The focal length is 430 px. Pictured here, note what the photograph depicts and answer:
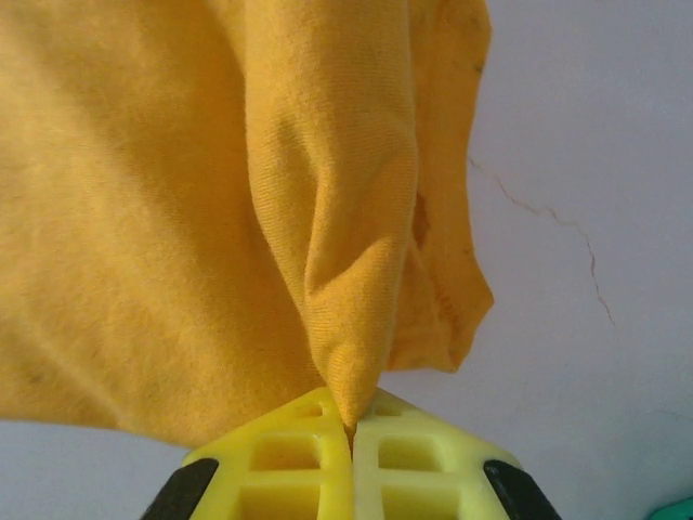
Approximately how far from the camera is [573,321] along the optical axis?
24.6 centimetres

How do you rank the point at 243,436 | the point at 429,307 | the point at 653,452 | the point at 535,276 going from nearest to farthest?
the point at 243,436 < the point at 429,307 < the point at 535,276 < the point at 653,452

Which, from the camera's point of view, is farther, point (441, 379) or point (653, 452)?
point (653, 452)

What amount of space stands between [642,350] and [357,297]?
0.858ft

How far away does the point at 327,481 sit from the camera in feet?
0.19

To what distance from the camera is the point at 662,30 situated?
9.41 inches

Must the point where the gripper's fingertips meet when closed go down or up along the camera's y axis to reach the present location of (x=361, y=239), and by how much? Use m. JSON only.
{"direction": "up", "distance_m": 0.038}

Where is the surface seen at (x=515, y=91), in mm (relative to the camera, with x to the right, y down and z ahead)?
(89, -88, 220)

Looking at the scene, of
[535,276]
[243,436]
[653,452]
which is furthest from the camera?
[653,452]

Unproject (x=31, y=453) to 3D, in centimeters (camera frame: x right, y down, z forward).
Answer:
(-13.5, 8.3, 18.2)

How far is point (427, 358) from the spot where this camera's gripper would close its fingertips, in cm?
12.4

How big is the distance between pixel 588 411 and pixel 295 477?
10.15 inches

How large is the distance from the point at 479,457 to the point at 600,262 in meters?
0.23

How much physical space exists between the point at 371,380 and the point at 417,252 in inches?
5.07

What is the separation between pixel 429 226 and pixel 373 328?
134mm

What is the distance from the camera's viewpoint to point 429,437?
0.233ft

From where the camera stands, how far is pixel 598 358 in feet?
0.83

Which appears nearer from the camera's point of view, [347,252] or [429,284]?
[347,252]

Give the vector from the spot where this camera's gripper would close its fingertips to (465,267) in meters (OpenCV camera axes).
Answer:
(0.059, -0.030, 0.121)

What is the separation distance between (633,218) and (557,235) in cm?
5.4

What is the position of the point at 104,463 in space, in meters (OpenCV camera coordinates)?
(-0.108, 0.091, 0.190)

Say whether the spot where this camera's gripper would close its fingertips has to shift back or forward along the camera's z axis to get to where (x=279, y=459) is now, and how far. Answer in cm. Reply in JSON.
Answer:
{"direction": "back", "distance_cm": 2.1}

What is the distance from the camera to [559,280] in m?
0.24

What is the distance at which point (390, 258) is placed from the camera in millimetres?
84

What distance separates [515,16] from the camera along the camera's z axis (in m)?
0.22

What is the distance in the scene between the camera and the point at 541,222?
233mm
